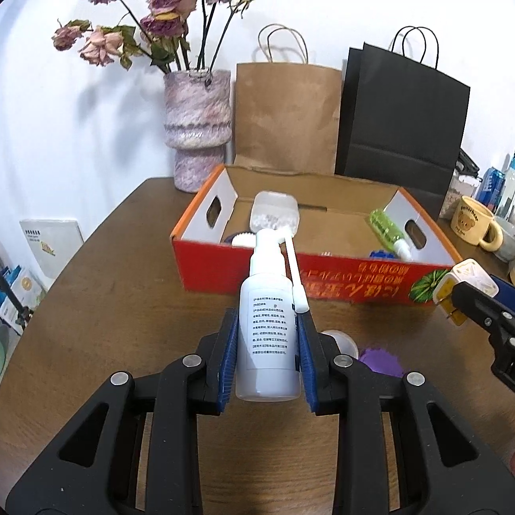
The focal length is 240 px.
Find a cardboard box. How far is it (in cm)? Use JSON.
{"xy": [335, 206], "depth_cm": 42.5}
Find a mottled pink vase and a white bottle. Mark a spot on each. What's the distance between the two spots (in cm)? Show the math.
Mottled pink vase: pixel (197, 97), depth ≈ 33.1 cm
White bottle: pixel (267, 374), depth ≈ 8.8 cm
Difference across the image ≈ 32.1 cm
Depth difference = 33.1 - 8.8 = 24.3 cm
Total distance = √(difference across the image² + depth difference²) = √(32.1² + 24.3²) = 40.3 cm
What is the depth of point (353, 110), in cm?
35.1
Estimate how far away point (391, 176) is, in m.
0.411
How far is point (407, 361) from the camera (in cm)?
19.9
